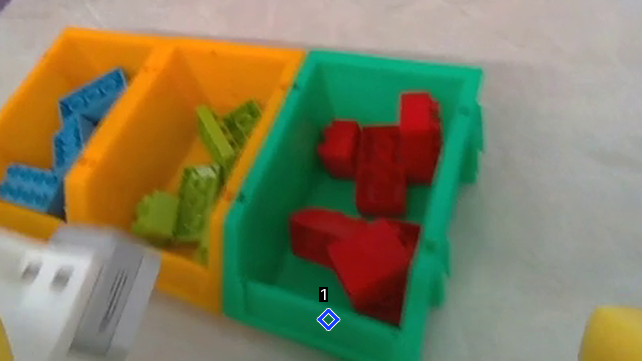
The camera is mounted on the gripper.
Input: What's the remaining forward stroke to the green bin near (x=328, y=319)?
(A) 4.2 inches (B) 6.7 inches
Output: B
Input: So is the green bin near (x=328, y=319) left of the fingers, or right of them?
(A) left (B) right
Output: B
